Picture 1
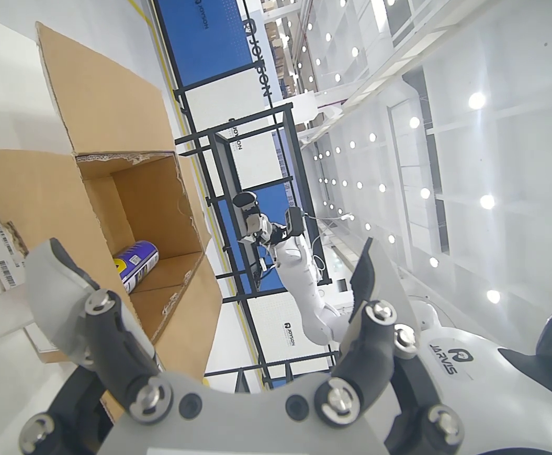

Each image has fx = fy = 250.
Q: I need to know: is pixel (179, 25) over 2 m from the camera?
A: Yes
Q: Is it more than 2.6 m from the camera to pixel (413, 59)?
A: Yes
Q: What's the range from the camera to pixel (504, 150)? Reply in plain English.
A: It's 3.69 m away.
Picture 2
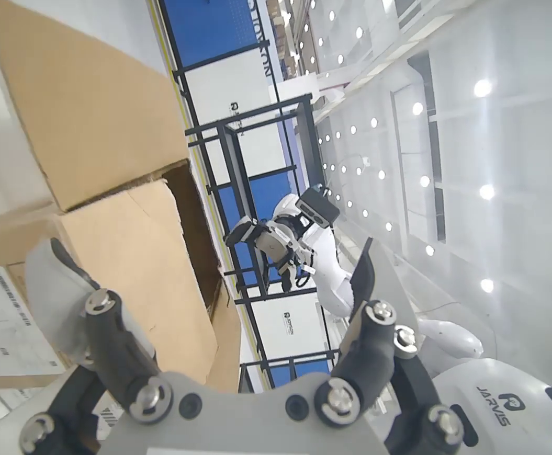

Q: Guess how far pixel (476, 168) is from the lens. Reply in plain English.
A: Its depth is about 4.10 m.
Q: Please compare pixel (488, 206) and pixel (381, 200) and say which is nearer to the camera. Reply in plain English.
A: Pretty sure it's pixel (488, 206).
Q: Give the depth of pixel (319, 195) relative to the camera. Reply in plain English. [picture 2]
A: 0.41 m.
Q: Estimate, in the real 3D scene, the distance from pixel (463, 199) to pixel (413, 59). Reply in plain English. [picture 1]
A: Roughly 2.50 m.
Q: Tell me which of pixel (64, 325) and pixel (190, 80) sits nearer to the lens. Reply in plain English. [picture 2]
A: The nearer one is pixel (64, 325).
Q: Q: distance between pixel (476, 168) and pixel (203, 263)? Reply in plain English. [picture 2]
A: 4.96 m
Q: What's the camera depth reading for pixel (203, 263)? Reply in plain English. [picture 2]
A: Its depth is about 0.47 m.
